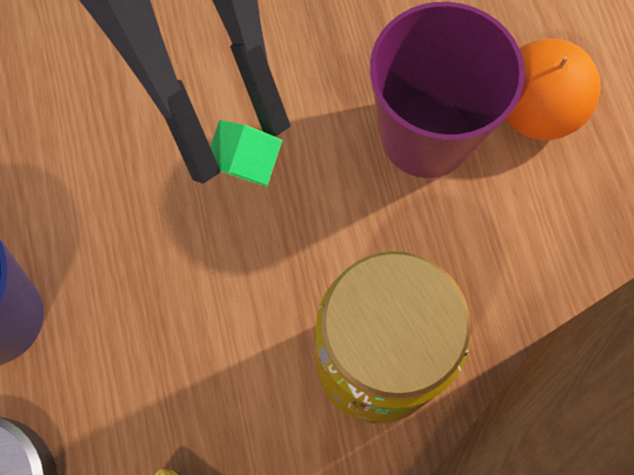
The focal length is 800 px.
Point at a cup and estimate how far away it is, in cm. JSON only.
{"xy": [442, 84], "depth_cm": 52.2}
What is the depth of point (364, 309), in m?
0.365
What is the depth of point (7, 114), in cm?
53.7
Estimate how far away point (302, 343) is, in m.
0.491
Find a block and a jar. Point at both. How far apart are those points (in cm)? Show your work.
Block: at (245, 151), depth ~ 30.2 cm
Jar: at (390, 336), depth ~ 36.2 cm
Difference in the image plane ~ 9.9 cm
Depth difference = 36.2 - 30.2 = 6.0 cm
Distance = sqrt(difference in the image plane**2 + depth difference**2) = sqrt(9.9**2 + 6.0**2) = 11.6 cm
